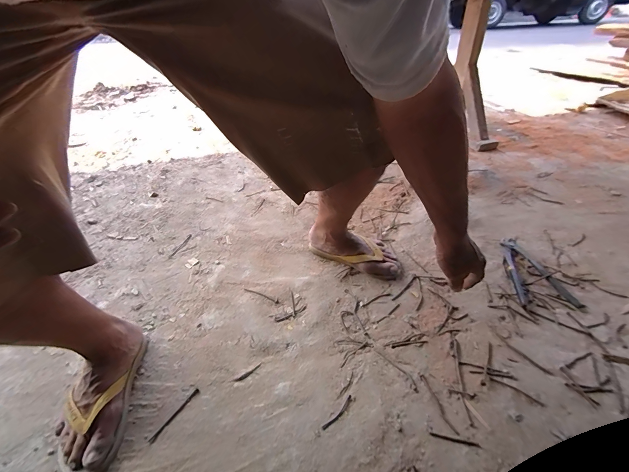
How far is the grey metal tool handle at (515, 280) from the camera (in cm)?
70.2
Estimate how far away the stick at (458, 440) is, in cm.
46.0
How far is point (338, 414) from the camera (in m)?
0.493
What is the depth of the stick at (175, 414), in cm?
50.4
